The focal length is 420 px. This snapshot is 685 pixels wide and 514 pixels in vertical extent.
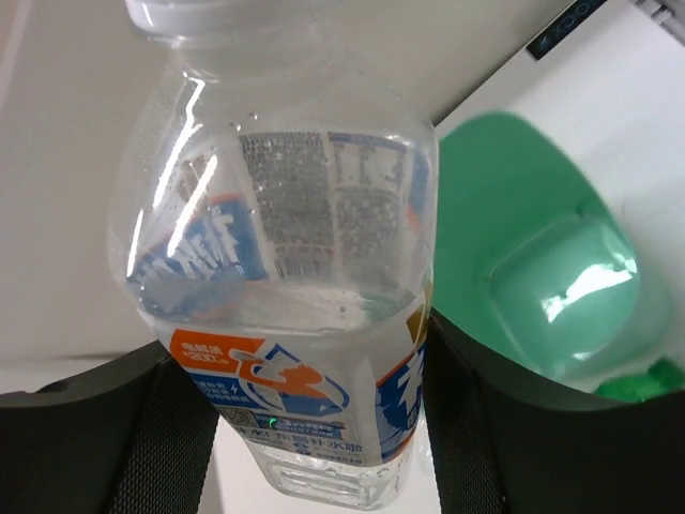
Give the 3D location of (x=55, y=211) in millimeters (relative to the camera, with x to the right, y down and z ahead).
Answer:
(-405, -73, 584)

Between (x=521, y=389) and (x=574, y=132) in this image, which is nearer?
(x=521, y=389)

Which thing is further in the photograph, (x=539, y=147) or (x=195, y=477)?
(x=539, y=147)

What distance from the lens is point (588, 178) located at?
1.674 feet

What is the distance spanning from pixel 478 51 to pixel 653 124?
23.8 cm

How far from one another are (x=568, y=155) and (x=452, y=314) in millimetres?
255

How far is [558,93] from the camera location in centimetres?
55.4

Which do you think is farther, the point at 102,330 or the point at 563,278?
the point at 102,330

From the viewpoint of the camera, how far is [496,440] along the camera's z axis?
71 millimetres

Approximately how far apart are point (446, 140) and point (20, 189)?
0.534m

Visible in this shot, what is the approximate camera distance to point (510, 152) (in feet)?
1.255

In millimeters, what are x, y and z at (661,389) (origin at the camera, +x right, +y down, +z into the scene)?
(315, 124, 409)

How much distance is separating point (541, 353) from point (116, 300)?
2.501 ft

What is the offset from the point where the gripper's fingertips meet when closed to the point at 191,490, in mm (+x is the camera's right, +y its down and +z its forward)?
(-33, 43, -41)

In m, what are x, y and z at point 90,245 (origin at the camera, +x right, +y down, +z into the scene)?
(-0.407, -0.029, 0.670)

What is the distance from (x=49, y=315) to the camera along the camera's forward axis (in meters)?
0.801

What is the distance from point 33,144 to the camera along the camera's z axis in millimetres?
486

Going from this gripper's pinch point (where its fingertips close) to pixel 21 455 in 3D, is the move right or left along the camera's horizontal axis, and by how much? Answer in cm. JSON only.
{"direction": "left", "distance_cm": 3.6}

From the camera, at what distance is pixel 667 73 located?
0.470 metres

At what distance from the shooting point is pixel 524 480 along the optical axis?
0.062 m

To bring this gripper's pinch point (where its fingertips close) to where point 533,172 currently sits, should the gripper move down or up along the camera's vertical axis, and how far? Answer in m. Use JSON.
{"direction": "up", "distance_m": 0.105}

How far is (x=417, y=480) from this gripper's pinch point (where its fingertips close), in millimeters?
560

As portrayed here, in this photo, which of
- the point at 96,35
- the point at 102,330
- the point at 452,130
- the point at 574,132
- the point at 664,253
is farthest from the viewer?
the point at 102,330

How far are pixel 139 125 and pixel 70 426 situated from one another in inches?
20.51

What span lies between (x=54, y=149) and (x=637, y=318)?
0.695m

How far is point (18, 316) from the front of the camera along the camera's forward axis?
77.4cm

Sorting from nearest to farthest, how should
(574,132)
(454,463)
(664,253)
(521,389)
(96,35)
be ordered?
(521,389)
(454,463)
(96,35)
(664,253)
(574,132)
